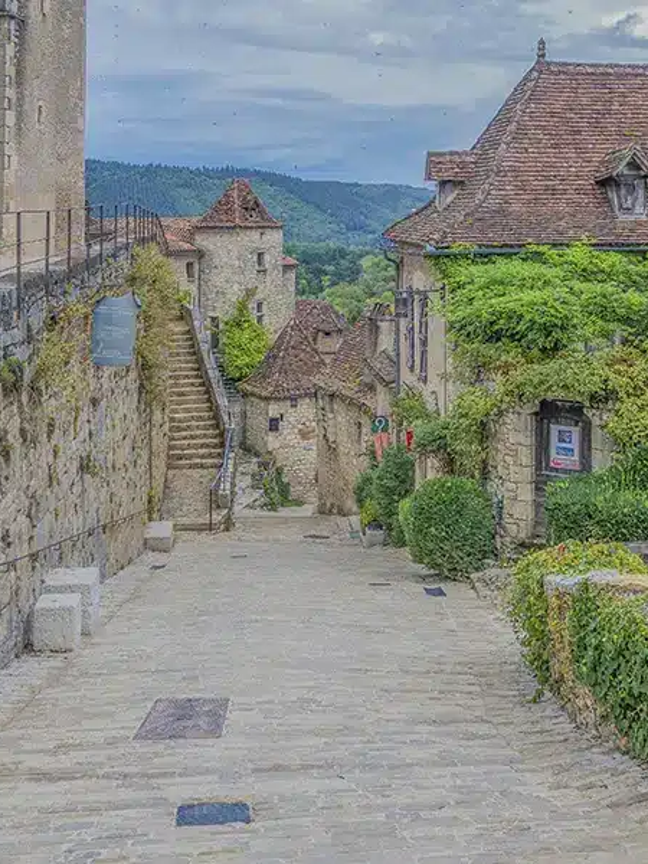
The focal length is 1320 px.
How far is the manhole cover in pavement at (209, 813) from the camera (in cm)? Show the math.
Endpoints: (176, 814), (251, 812)
Real span ≈ 40.3 cm
Span in pixels = sqrt((251 - 176)^2 + (814 - 812)^2) = 75 px
Distance = focal length * real span / span in pixels = 1320 * 40.3 / 75 = 709.3 cm
